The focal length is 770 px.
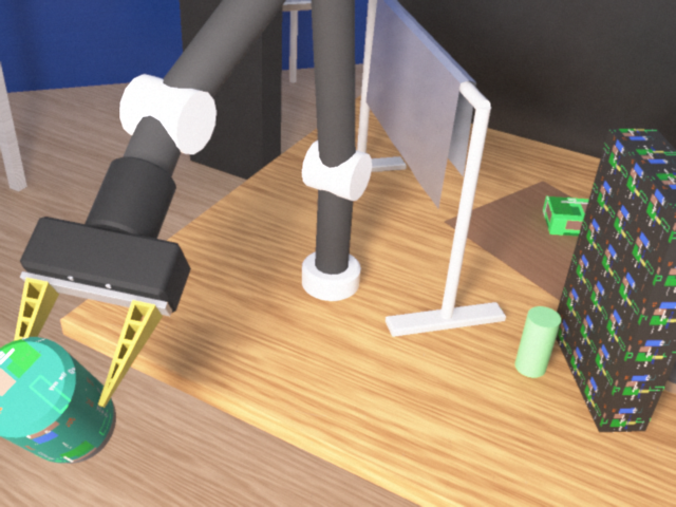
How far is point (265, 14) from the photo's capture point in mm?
732

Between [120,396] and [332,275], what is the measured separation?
869 millimetres

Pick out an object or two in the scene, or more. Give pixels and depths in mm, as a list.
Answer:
- jar (52, 402): 556 mm
- cylinder (537, 341): 919 mm
- box (564, 214): 1208 mm

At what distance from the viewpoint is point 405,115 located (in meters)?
1.060

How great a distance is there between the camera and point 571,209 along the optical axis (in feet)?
4.011

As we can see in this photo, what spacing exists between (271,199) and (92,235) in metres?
0.615

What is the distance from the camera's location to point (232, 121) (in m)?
2.399

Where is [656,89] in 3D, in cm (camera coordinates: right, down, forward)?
(58.7, -30.3, 141.1)

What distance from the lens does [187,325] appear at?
3.268ft

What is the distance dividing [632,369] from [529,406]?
137 mm

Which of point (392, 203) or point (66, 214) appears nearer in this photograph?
point (392, 203)

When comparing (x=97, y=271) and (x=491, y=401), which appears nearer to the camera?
(x=97, y=271)

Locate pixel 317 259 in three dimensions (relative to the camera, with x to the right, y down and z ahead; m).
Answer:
(-0.028, 0.008, 1.042)

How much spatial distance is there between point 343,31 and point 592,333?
450mm

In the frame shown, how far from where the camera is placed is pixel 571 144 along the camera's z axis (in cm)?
154.4

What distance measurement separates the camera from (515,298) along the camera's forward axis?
3.540 ft

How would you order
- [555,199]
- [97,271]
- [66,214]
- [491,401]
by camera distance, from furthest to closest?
[66,214]
[555,199]
[491,401]
[97,271]

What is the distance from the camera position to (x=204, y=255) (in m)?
1.123
